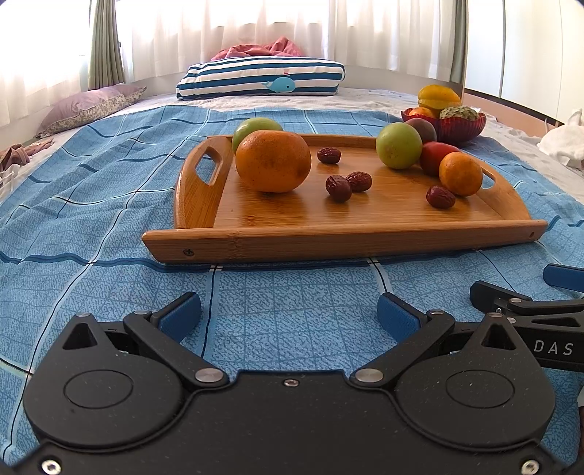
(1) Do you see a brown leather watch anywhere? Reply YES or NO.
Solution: NO.
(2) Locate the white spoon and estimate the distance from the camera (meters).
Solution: No white spoon in this image.
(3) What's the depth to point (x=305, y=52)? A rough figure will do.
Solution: 1.37 m.
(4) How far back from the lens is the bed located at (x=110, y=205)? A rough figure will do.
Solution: 0.23 m.
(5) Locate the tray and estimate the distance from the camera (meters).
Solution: (x=226, y=208), 0.23 m
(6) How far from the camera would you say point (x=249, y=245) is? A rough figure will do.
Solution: 0.17 m.
